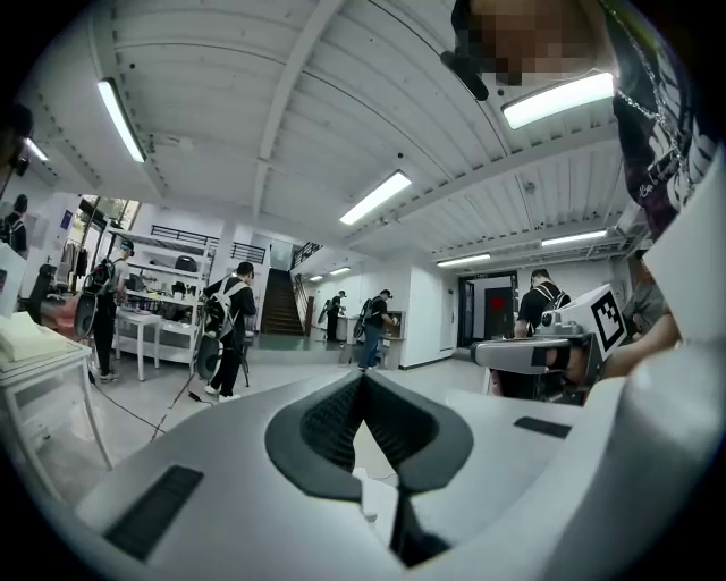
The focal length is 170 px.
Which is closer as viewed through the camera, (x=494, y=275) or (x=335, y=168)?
(x=335, y=168)

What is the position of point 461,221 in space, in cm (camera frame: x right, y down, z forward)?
(181.9, -120.7, 271.2)

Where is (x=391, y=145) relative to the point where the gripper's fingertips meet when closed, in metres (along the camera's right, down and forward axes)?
(0.328, -1.580, 1.385)

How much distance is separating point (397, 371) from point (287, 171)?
4056 millimetres

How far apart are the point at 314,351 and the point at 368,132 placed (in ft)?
12.451

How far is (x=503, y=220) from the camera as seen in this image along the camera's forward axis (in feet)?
7.778

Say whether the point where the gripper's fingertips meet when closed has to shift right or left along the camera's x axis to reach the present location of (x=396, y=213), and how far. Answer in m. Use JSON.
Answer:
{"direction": "right", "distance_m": 0.580}

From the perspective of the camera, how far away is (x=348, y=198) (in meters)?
2.409

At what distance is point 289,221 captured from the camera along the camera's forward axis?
3.300m

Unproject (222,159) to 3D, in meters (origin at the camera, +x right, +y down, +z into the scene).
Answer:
(-1.847, -1.736, 1.578)

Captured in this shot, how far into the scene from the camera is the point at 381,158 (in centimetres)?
167.7

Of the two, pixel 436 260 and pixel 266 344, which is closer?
pixel 266 344

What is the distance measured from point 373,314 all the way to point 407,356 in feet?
4.598

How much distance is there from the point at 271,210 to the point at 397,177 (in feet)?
8.493

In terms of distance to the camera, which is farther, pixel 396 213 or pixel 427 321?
pixel 427 321

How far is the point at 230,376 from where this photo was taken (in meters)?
1.513

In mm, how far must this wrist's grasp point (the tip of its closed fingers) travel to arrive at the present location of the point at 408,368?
4171

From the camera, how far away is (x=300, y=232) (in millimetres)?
3429

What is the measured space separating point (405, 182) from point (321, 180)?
4.137ft

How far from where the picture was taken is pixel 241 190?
2275mm

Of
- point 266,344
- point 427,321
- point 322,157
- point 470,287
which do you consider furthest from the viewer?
point 470,287

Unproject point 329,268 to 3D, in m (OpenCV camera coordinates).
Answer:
(-1.045, -0.676, 5.662)

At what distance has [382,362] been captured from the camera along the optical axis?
363.9 centimetres

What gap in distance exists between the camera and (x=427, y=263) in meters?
4.329

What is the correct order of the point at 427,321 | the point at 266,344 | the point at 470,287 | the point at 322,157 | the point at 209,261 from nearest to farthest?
the point at 322,157 → the point at 209,261 → the point at 266,344 → the point at 427,321 → the point at 470,287

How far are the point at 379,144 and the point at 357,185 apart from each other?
0.741 meters

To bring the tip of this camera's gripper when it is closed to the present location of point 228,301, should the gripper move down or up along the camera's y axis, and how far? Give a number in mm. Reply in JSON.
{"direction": "down", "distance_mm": 75}
